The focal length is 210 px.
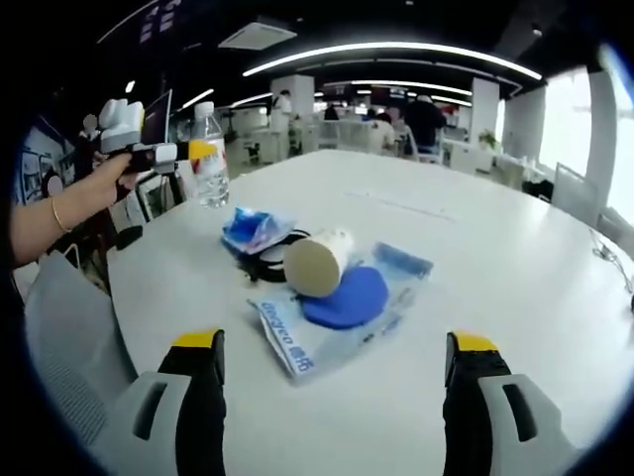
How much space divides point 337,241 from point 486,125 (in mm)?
5866

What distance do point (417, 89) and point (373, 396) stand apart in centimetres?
618.3

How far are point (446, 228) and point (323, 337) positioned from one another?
33.4 centimetres

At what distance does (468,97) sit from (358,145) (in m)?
4.165

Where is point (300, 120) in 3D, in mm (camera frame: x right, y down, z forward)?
(-526, -2151, 3283)

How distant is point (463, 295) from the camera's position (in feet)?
0.793

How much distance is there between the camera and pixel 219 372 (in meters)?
0.073

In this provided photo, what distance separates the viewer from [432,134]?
2.103 metres

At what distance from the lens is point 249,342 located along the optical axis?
0.648 feet

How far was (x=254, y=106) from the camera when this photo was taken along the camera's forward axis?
4533 millimetres

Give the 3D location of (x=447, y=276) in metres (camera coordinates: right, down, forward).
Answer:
(0.174, 0.052, 0.275)

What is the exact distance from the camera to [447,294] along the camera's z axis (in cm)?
24.6

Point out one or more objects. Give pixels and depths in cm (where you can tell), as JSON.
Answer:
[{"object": "flat blue-and-white packet", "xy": [297, 342], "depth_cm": 19.1}, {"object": "white table", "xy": [475, 258], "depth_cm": 30.4}, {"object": "white cup", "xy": [319, 261], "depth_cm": 21.3}, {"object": "small blue packet", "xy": [255, 227]}]

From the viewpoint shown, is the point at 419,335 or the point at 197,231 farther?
the point at 197,231

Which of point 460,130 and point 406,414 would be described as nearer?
point 406,414

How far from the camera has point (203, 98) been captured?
3.942m

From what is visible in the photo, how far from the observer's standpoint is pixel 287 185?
0.608 meters

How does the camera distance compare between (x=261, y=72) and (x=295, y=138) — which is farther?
(x=261, y=72)
